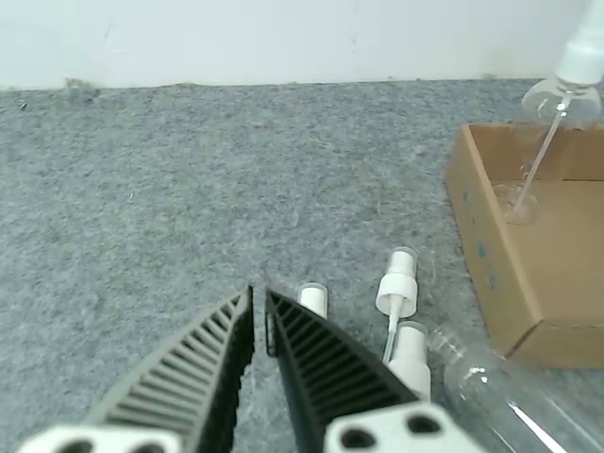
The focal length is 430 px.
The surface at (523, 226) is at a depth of 30.1 cm.
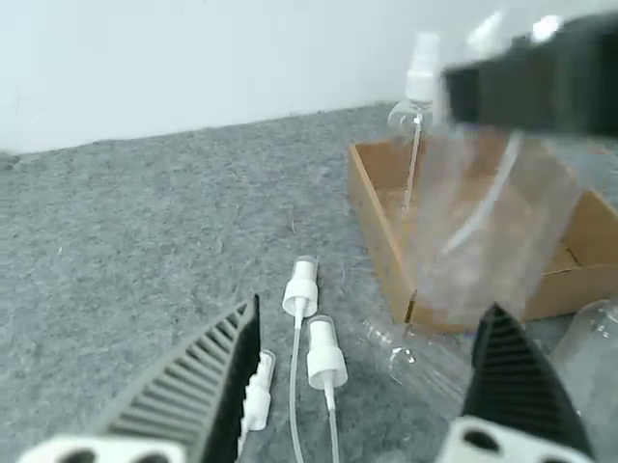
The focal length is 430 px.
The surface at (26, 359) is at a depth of 25.8 cm.
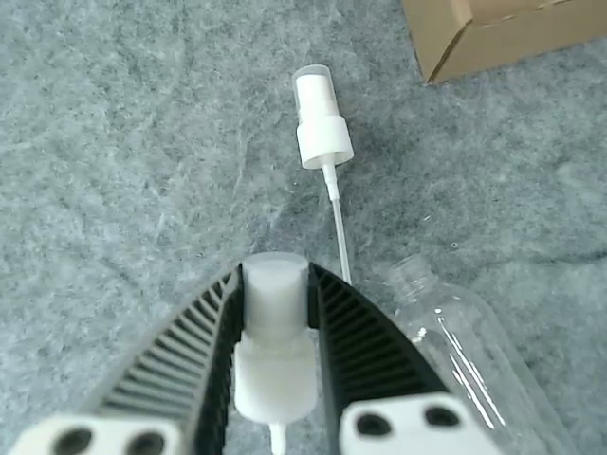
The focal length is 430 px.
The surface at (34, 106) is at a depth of 19.8 cm.
